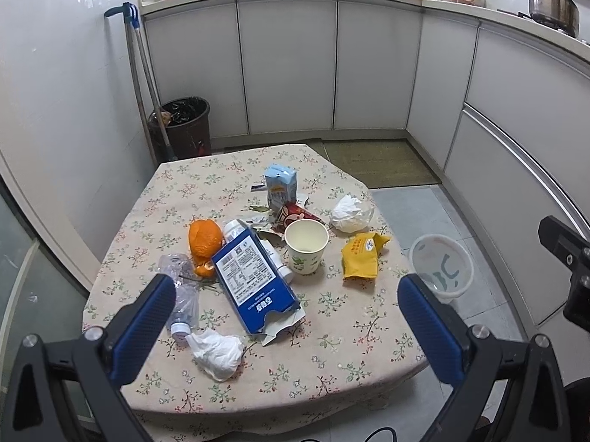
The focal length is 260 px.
Q: At what distance from the camera does the orange peel appear?
1: 0.872 metres 2: 0.453 metres 3: 0.236 metres 4: 0.123 metres
A: 2: 0.453 metres
Q: Please tell me the depth of the paper cup as seen from the camera.
1: 0.429 metres 2: 0.204 metres
A: 1: 0.429 metres
Q: Tell me which of the yellow snack bag and the floral cloth is more distant from the lens.
1: the yellow snack bag 2: the floral cloth
A: 1: the yellow snack bag
Q: Next: the mop handle or the small blue drink box, which is closer to the camera?
1: the mop handle 2: the small blue drink box
A: 2: the small blue drink box
Q: I want to know how far the blue carton is from the camera.
1: 0.396 metres 2: 0.251 metres
A: 1: 0.396 metres
Q: gripper aperture needed for the paper cup?
1: 0.017 metres 2: 0.035 metres 3: 0.069 metres 4: 0.009 metres
A: 3: 0.069 metres
